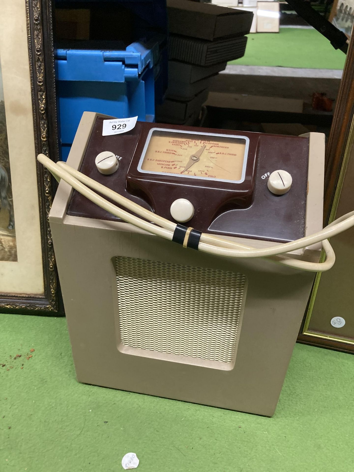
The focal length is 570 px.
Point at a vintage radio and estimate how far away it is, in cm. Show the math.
Pixel: (175, 282)
Edges: (171, 126), (206, 402)
Size in the image = sqrt((206 - 171)^2 + (402 - 126)^2) = 278 px
Real size ≈ 38.9 cm
Distance = focal length * real size / size in the image = 570 * 38.9 / 278 = 79.8 cm
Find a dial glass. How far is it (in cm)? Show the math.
Pixel: (195, 155)
Edges: (142, 151), (246, 158)
Size in the image = sqrt((246 - 142)^2 + (158 - 151)^2) = 104 px
Real size ≈ 14.4 cm
Distance = focal length * real size / size in the image = 570 * 14.4 / 104 = 78.9 cm
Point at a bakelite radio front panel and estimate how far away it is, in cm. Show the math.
Pixel: (203, 178)
Edges: (82, 161), (305, 191)
Size in the image = sqrt((305 - 82)^2 + (191 - 161)^2) = 225 px
Real size ≈ 30.6 cm
Distance = focal length * real size / size in the image = 570 * 30.6 / 225 = 77.5 cm
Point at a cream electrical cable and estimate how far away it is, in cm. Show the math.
Pixel: (205, 239)
Edges: (40, 161), (332, 263)
Size in the image = sqrt((332 - 40)^2 + (263 - 161)^2) = 309 px
Real size ≈ 39.8 cm
Distance = focal length * real size / size in the image = 570 * 39.8 / 309 = 73.4 cm
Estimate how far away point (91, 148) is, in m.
0.806
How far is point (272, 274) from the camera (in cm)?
75.7
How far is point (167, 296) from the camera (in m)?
0.835
